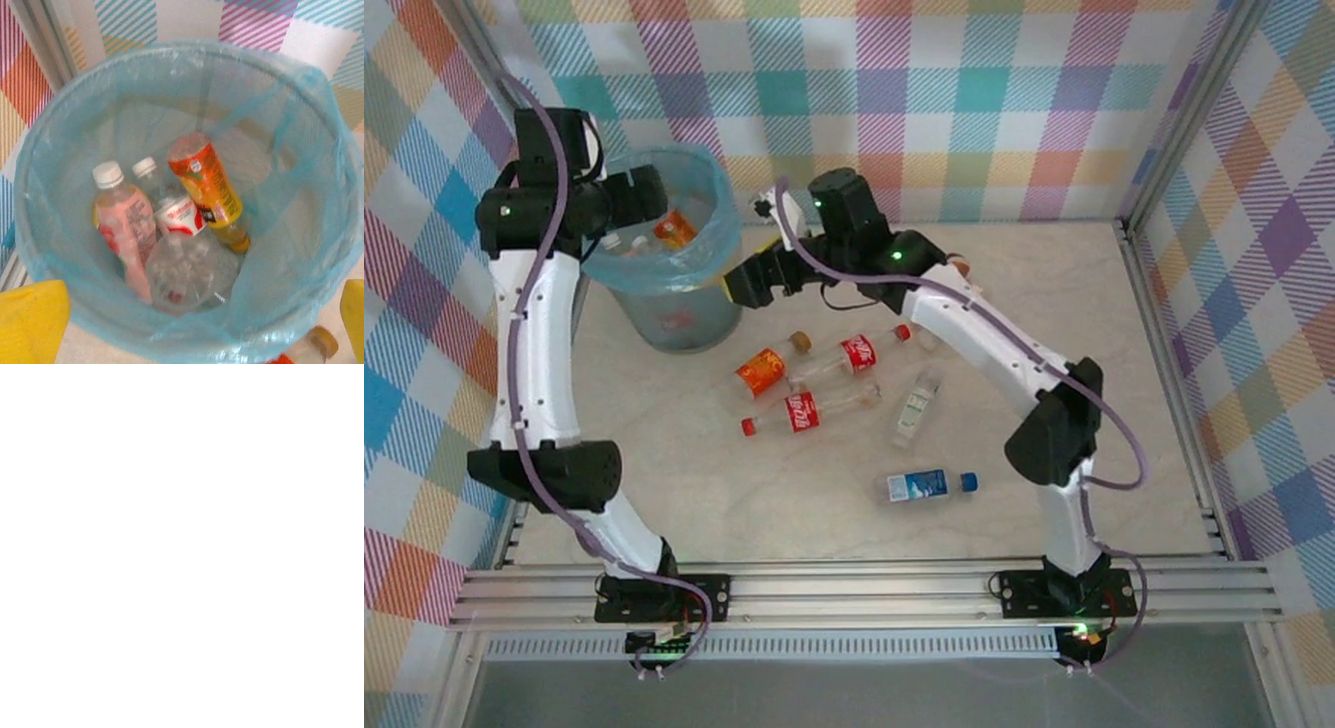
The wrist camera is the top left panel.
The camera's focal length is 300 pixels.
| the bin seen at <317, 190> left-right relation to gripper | right |
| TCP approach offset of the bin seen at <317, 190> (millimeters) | 174 |
